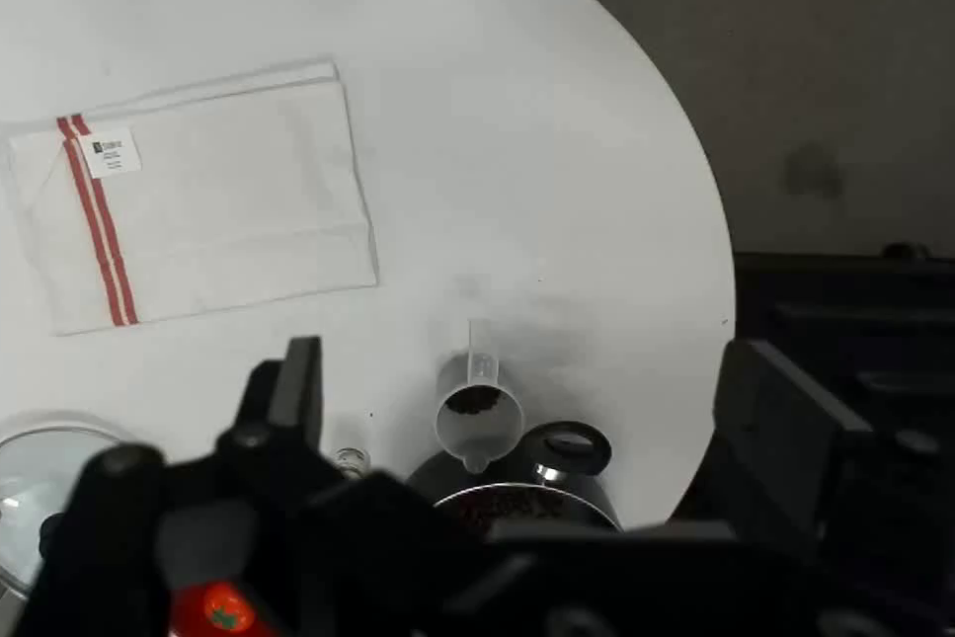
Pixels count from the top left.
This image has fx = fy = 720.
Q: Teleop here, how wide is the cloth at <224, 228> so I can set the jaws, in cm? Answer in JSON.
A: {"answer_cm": 21.6}
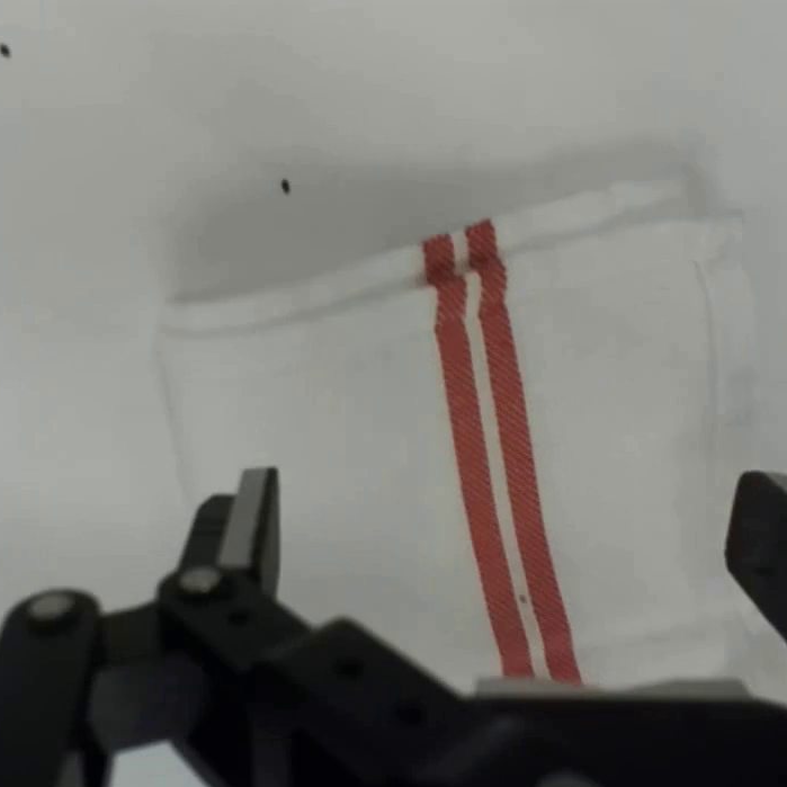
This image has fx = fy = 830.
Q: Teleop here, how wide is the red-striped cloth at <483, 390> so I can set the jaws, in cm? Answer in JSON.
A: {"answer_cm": 18.4}
